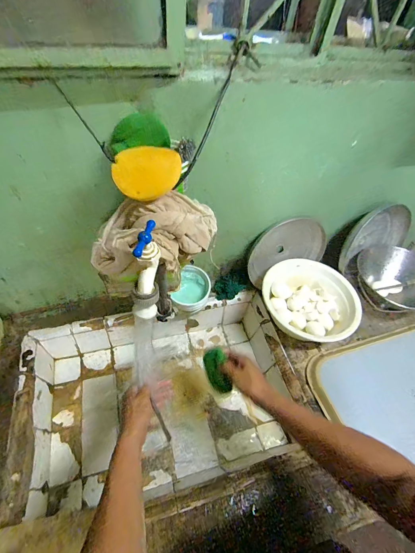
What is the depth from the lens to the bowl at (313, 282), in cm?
77.7
